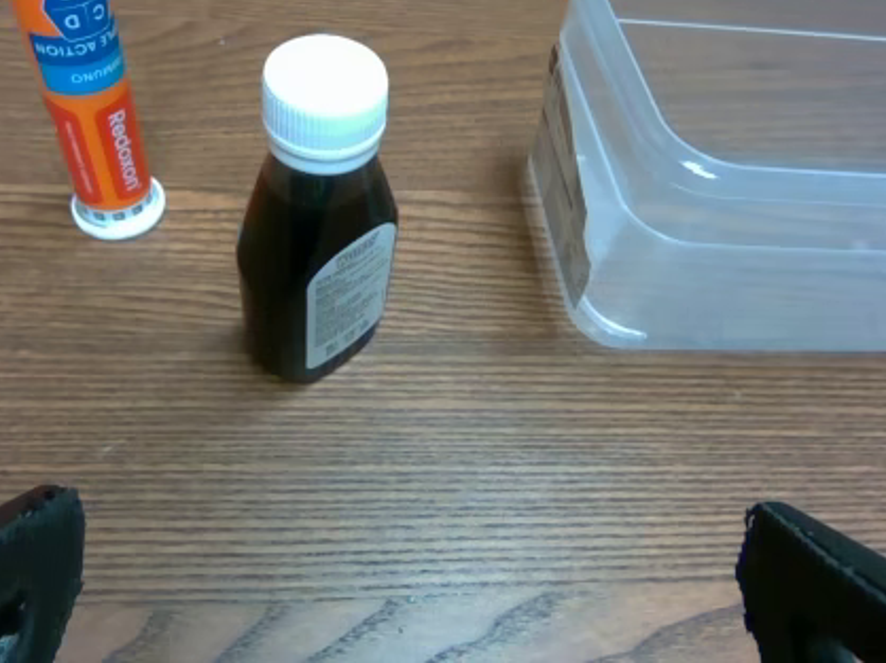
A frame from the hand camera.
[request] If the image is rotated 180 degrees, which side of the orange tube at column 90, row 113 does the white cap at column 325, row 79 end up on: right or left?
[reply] left
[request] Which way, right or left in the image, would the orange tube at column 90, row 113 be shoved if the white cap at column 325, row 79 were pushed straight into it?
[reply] left
